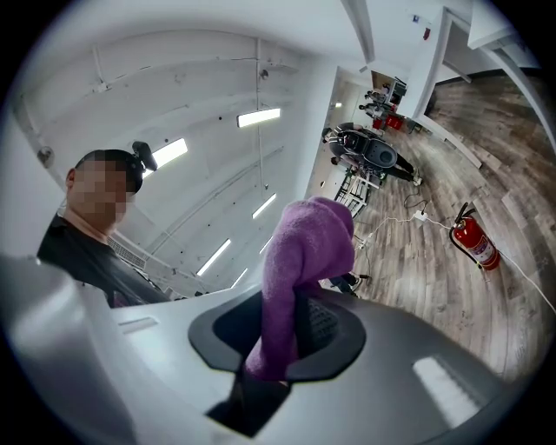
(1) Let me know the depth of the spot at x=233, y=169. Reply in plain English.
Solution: I'd say 9.7 ft.
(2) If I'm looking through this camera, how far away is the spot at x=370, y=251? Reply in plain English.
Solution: The camera is 6.6 ft from the spot at x=370, y=251.
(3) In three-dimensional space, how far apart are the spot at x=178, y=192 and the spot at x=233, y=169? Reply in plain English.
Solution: approx 4.5 ft
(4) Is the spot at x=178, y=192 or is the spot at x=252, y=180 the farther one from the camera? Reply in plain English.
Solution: The spot at x=252, y=180 is the farther one.
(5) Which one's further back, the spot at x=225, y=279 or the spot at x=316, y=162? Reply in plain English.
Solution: Farther: the spot at x=225, y=279
